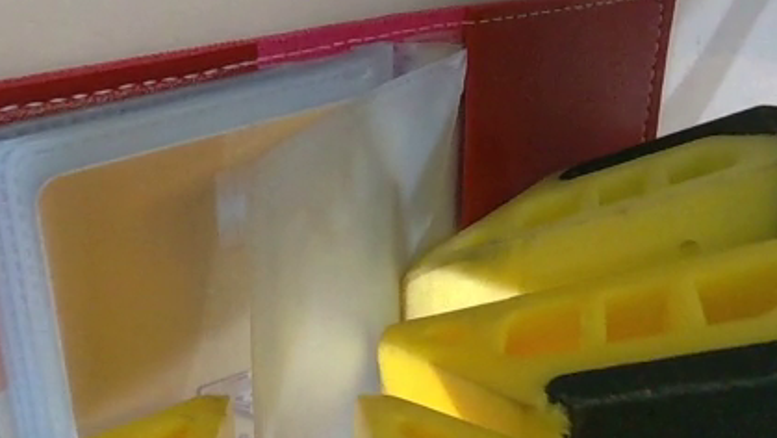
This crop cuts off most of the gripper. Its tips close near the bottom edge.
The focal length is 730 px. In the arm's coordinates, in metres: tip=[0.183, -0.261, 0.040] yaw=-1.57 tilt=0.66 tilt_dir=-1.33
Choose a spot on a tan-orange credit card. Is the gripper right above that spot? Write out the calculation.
Tan-orange credit card: at (132, 273)
Going straight down, the gripper lands at: (240, 388)
Offset right in the image ≈ -0.014 m
Offset up in the image ≈ 0.022 m
Image right, in the arm's axes = (cos(yaw), sin(yaw)) = (cos(-1.57), sin(-1.57)) = (0.001, -1.000)
Image up, in the arm's axes = (-sin(yaw), cos(yaw)) = (1.000, 0.001)
Move = offset right × image right + offset up × image up = -0.014 × (0.001, -1.000) + 0.022 × (1.000, 0.001) = (0.022, 0.014) m
New position = tip + move = (0.183, -0.261) + (0.022, 0.014) = (0.205, -0.247) m
Length of the move = √(0.022² + 0.014²) = 0.026 m
Lined up (within 0.02 m)? 0.026 ≥ 0.02, so no
